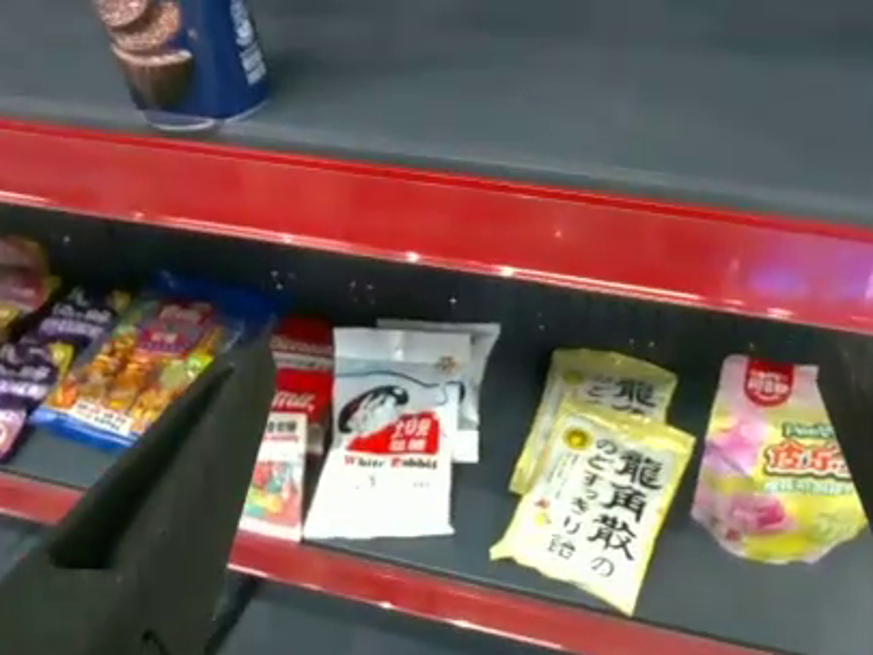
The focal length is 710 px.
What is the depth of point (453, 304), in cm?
80.6
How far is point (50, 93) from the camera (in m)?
0.36
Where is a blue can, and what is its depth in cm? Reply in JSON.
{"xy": [182, 42], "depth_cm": 29.3}
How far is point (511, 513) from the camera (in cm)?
68.1
